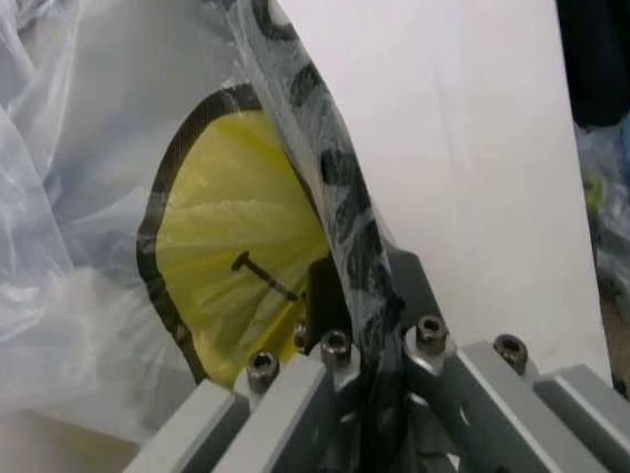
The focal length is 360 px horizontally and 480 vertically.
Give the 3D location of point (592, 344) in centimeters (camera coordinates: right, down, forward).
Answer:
(34.4, 10.0, 44.0)

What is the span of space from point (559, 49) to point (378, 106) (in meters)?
0.183

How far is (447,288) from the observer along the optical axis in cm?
40.8

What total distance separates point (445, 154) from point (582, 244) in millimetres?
187

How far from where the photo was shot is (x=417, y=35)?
13.42 inches

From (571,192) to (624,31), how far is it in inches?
13.25

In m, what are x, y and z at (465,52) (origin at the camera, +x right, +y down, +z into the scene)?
(0.145, -0.132, 0.347)

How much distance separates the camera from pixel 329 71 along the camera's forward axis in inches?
13.58

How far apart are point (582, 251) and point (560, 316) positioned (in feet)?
0.206

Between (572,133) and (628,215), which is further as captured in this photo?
(628,215)

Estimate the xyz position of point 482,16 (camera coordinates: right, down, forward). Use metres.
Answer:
(0.158, -0.156, 0.341)

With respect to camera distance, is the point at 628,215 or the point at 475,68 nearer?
the point at 475,68

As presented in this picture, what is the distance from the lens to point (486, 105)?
36.1 cm

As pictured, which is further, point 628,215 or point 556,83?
point 628,215

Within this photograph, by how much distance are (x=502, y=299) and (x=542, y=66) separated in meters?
0.191

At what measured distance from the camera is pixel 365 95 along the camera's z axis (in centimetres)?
35.2

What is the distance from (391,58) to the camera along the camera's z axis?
345 millimetres

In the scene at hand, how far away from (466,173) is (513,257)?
0.097 m

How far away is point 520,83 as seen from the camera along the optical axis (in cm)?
35.8

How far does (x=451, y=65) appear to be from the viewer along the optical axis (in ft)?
1.147

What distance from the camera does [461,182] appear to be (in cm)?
37.9
